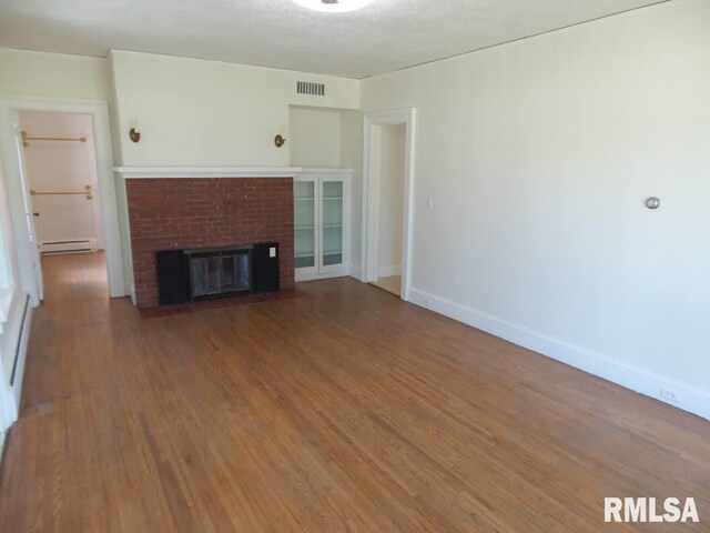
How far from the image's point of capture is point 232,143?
5465 millimetres

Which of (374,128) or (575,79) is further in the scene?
(374,128)

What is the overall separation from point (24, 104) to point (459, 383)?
4976 millimetres

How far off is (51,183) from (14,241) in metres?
3.67

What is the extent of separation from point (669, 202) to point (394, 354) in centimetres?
230

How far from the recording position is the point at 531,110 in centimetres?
400

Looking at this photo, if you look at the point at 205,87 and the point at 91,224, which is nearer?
the point at 205,87

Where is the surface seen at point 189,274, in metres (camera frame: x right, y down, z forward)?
(-1.86, 0.09, 5.37)

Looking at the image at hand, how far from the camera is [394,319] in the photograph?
5.02 m

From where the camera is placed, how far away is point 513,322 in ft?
14.4

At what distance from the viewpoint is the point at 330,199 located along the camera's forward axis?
6.55 metres

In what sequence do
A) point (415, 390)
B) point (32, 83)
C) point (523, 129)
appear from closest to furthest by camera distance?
point (415, 390), point (523, 129), point (32, 83)

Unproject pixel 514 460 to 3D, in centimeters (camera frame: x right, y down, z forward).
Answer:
(88, 107, 266)

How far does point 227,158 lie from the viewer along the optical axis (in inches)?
216

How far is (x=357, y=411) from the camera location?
315 cm

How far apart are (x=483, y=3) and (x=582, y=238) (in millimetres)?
1856

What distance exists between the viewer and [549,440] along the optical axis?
2.87 meters

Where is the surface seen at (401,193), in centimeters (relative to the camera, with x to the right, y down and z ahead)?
(63, -99, 656)

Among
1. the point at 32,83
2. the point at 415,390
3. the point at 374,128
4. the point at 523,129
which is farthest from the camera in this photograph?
the point at 374,128

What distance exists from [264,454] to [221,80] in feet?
13.5

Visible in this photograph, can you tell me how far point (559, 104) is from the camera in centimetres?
378

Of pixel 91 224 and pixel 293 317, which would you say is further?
pixel 91 224

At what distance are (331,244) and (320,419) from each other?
153 inches
